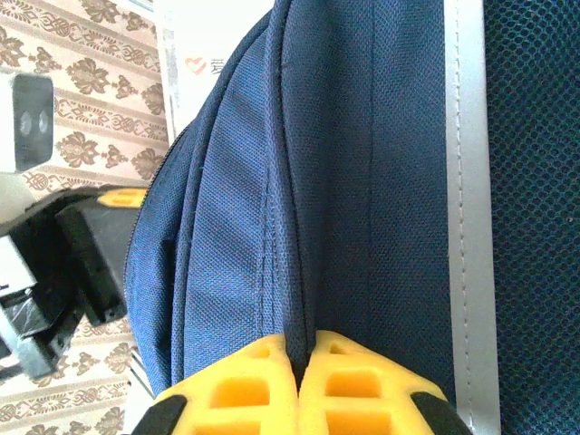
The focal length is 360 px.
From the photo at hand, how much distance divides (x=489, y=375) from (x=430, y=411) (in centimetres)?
4.4

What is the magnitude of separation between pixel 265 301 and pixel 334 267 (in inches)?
0.83

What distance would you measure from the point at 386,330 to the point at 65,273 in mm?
152

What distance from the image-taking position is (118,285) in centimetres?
17.7

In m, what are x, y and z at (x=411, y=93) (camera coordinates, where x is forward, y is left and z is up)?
(0.098, -0.033, 0.034)

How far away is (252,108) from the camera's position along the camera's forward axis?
4.56 inches

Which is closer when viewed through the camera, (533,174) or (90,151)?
(533,174)

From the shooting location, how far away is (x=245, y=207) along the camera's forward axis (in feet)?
0.355

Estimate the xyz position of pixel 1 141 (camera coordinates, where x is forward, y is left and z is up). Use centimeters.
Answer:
(14.6, 12.2, 3.2)

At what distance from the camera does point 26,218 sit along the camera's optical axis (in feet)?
0.487

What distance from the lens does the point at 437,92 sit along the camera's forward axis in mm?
95

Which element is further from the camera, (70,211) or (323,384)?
(70,211)

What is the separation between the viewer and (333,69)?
101 millimetres

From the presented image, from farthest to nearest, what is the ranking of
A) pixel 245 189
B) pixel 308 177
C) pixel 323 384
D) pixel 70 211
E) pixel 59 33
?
pixel 59 33
pixel 70 211
pixel 245 189
pixel 308 177
pixel 323 384

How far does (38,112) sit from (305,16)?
143mm

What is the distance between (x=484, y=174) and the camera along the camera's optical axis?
9.1 cm

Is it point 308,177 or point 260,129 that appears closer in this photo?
point 308,177

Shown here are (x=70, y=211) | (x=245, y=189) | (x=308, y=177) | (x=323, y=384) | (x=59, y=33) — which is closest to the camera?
(x=323, y=384)

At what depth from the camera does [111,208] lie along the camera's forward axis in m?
0.166

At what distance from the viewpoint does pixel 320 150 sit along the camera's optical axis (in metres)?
0.092

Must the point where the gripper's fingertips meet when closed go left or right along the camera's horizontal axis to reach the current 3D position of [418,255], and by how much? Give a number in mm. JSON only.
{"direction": "right", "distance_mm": 32}

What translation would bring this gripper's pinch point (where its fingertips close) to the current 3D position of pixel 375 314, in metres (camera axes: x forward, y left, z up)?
(0.002, -0.021, 0.009)

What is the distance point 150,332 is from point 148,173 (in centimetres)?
69.3

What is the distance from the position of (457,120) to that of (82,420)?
35.42 inches

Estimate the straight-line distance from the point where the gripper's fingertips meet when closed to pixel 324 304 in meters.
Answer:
0.014

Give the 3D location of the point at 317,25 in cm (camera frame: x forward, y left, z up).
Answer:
(9.9, -0.7, 5.4)

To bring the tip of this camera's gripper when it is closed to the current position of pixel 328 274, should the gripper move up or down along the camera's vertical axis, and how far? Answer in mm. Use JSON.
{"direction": "up", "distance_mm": 20}
